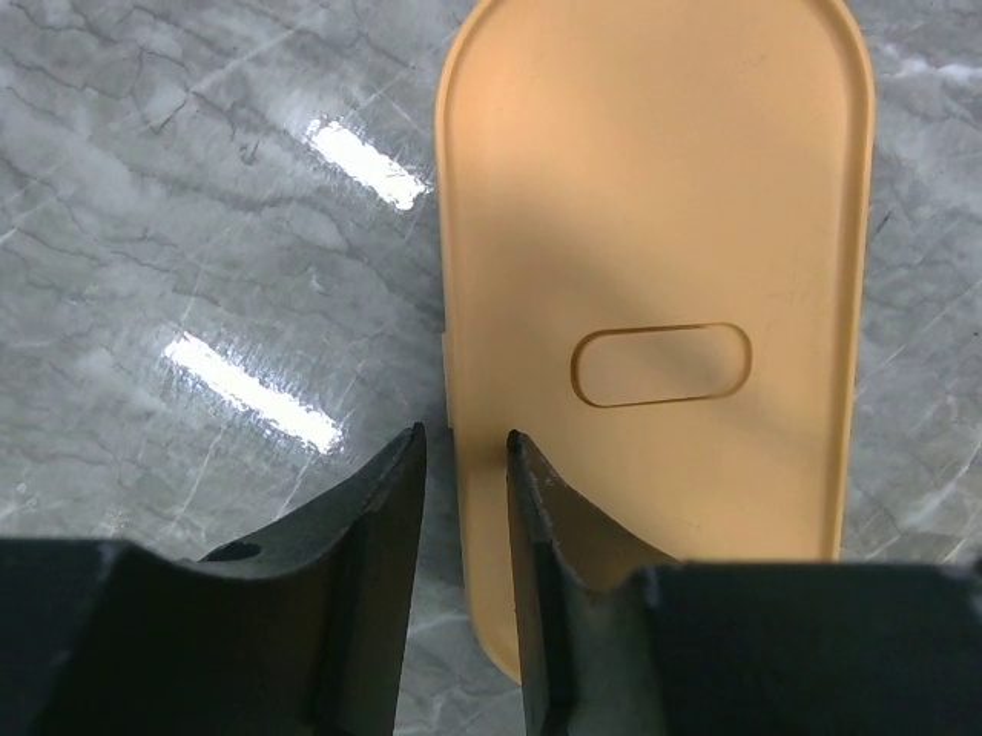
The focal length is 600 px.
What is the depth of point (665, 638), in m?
0.030
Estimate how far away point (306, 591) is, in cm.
5.7
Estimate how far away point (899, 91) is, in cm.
15.0
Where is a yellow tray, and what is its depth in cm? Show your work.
Position in the image: (652, 161)
Edges: (445, 338), (855, 338)
Apparent size = 855 - 445 = 410 px
Physical size ≈ 10.8 cm
Distance from the camera = focal length * physical size / apparent size = 600 * 10.8 / 410 = 15.8 cm
